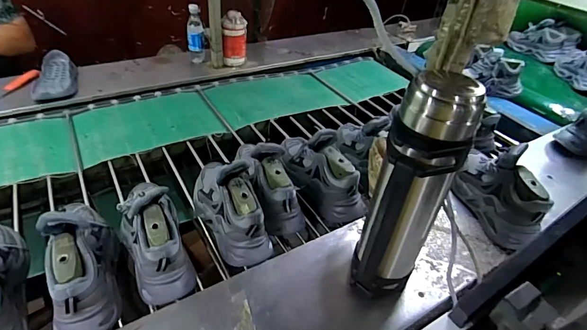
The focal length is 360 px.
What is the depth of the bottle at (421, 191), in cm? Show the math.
Edges: (452, 72), (377, 294)
Real size across the view ≈ 37.6 cm
Apparent size = √((452 − 377)² + (294 − 72)²) = 234 px
Depth = focal length × real size ÷ apparent size = 360 × 37.6 ÷ 234 = 57.8 cm
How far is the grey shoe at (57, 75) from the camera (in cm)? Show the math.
Edges: (54, 49), (54, 100)
Real size across the view ≈ 17.0 cm
Apparent size = 100 − 49 = 51 px
Depth = focal length × real size ÷ apparent size = 360 × 17.0 ÷ 51 = 120.0 cm
